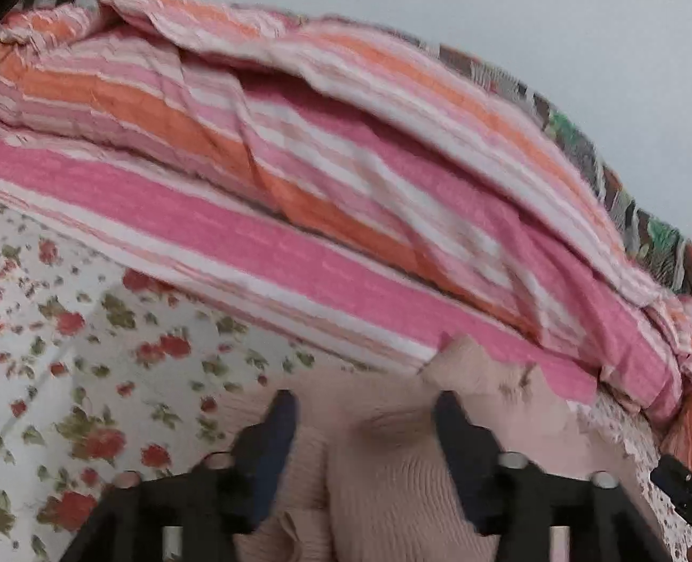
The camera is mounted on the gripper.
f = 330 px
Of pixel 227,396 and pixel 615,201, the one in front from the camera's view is pixel 227,396.
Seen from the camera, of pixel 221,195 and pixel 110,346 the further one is pixel 221,195.
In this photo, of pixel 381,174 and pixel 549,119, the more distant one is pixel 549,119.
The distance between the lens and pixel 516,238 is 26.1 centimetres.
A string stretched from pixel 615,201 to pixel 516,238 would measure 31.3 centimetres.
